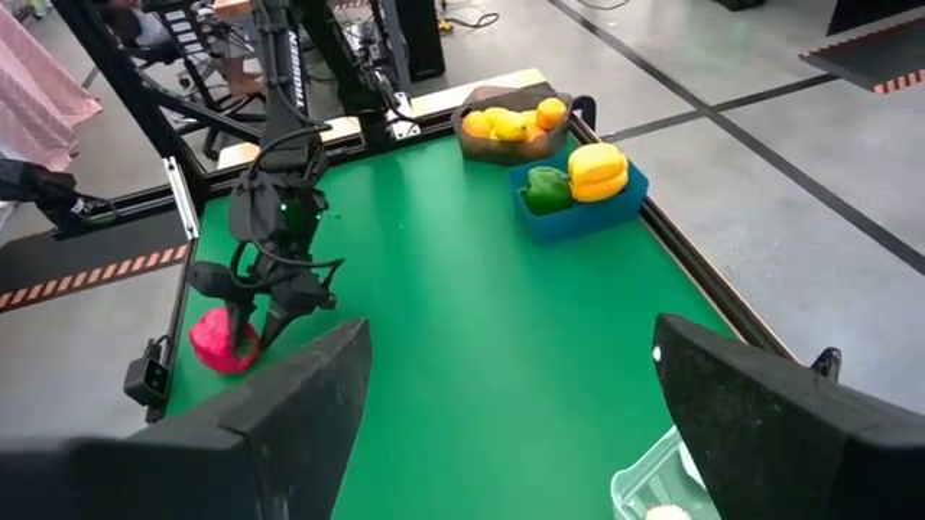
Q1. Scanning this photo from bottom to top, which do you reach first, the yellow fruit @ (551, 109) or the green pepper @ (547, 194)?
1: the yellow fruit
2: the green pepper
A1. 2

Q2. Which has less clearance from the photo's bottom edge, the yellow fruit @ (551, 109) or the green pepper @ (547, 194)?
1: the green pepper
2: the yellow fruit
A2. 1

